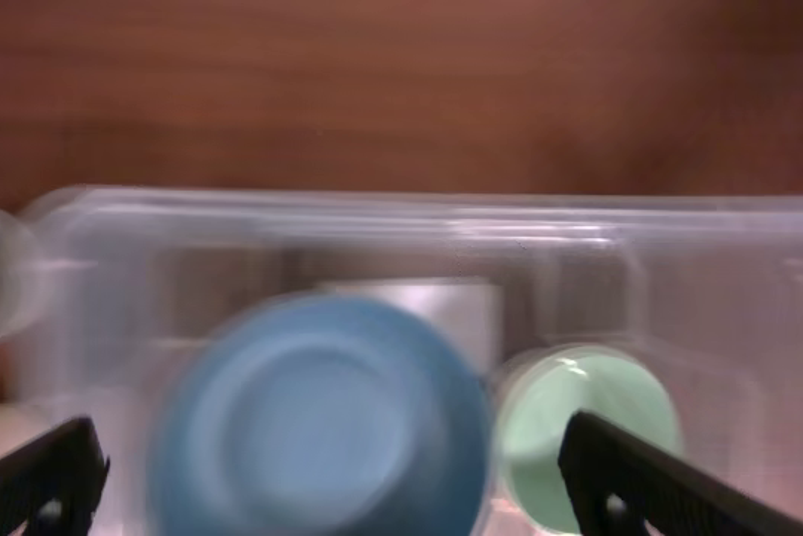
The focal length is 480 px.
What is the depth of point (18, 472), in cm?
7.1
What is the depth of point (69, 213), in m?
0.32
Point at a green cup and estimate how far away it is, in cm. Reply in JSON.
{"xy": [579, 378], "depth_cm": 34.2}
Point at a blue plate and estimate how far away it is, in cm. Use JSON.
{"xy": [321, 436], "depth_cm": 32.2}
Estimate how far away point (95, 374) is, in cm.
33.0
